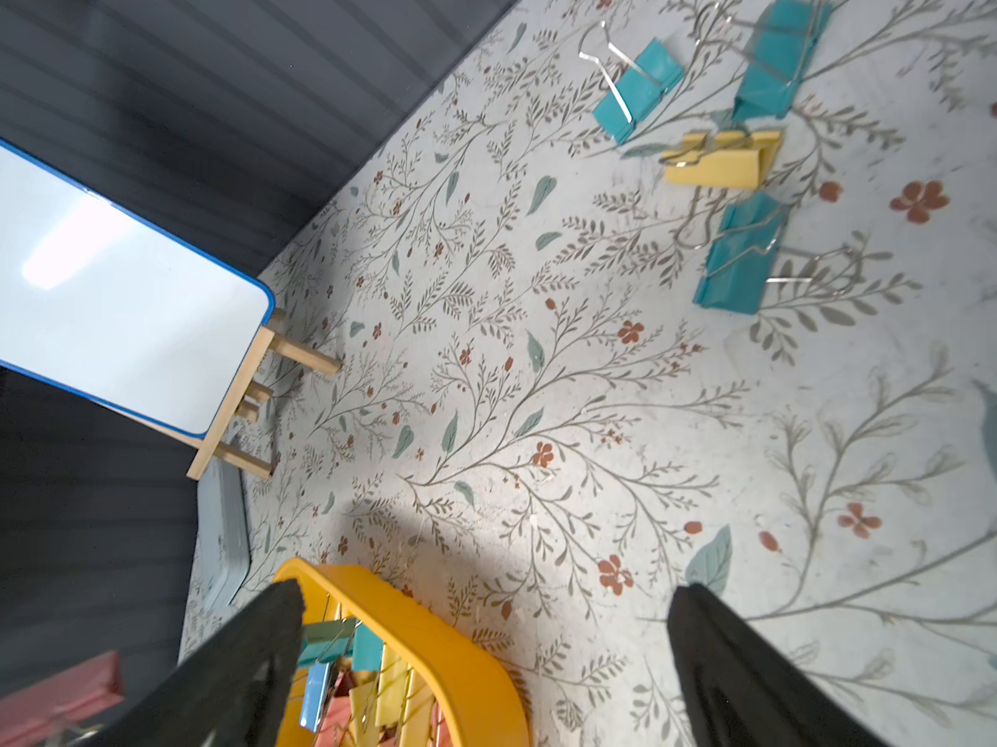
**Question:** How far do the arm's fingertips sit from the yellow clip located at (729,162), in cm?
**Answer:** 22.3 centimeters

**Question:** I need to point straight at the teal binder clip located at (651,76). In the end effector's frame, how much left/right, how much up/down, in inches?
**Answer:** 3.9 inches right, 4.8 inches up

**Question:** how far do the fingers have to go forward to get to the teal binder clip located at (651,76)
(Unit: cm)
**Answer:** 24.5 centimeters

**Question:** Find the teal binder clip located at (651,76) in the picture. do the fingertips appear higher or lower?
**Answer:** lower

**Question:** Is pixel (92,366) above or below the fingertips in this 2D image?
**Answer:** above

